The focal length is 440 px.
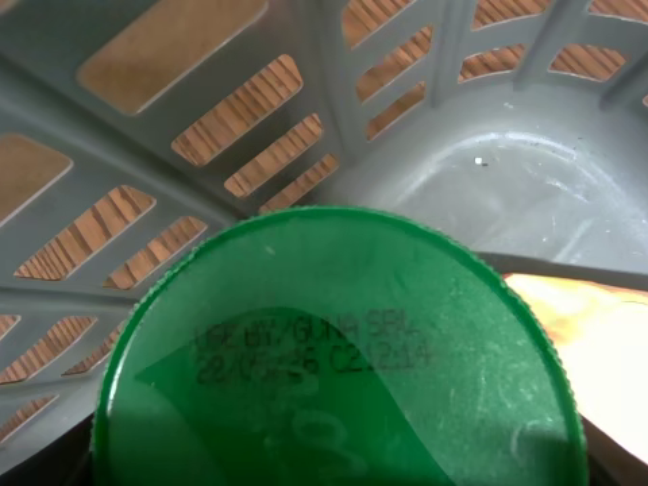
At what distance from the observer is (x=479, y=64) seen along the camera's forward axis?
4.66 inches

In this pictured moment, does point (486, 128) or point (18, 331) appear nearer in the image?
point (18, 331)

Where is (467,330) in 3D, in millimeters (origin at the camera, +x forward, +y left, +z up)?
(63, -21, -13)

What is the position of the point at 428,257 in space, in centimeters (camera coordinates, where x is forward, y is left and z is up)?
(6.6, -1.6, -0.2)

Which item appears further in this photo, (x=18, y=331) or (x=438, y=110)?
(x=438, y=110)

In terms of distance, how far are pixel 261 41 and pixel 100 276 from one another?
0.060m

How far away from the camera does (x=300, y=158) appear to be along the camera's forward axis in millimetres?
109

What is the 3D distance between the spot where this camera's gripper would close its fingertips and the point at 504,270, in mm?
75

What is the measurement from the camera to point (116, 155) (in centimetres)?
6.8

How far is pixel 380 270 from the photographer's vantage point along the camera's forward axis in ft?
0.216

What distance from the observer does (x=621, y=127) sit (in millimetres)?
124

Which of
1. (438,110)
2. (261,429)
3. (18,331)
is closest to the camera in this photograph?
(261,429)

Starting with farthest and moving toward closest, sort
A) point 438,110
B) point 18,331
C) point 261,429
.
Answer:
point 438,110 > point 18,331 > point 261,429

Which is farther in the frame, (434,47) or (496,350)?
(434,47)

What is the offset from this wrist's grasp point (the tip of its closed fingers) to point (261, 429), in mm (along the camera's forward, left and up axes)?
(-35, 7, 8)

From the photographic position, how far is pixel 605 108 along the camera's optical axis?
4.85 inches

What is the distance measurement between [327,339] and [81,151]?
0.045 m

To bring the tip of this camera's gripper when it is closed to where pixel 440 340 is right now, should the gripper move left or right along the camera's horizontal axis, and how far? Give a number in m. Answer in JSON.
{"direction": "right", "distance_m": 0.018}

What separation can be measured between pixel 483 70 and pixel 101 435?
121 millimetres

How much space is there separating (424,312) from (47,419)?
13.4cm

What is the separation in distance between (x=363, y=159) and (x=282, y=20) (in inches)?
2.63

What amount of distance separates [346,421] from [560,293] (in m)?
0.077

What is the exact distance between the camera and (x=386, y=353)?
6.3 centimetres

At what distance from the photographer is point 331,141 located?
110 millimetres

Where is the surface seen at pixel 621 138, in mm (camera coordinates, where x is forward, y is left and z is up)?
(126, -86, 30)

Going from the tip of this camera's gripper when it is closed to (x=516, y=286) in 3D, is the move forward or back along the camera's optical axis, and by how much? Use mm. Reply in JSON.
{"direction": "forward", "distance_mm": 18}

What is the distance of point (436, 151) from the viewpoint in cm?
13.8
